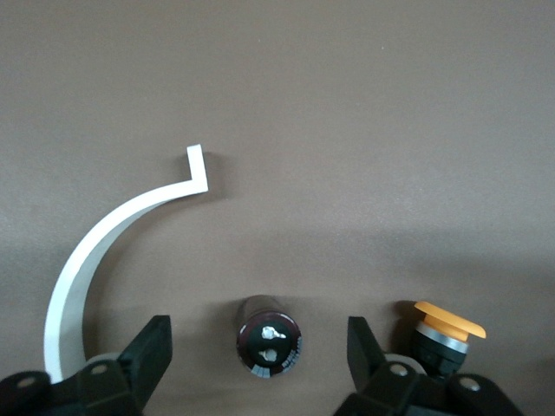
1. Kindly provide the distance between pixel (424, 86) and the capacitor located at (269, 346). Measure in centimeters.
18.9 cm
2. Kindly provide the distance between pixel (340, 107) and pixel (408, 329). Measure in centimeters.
14.5 cm
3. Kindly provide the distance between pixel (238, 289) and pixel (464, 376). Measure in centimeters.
12.2 cm
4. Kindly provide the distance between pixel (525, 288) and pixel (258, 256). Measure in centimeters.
17.7 cm
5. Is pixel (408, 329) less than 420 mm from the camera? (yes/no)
yes
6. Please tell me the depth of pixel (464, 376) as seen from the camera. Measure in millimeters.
102 mm
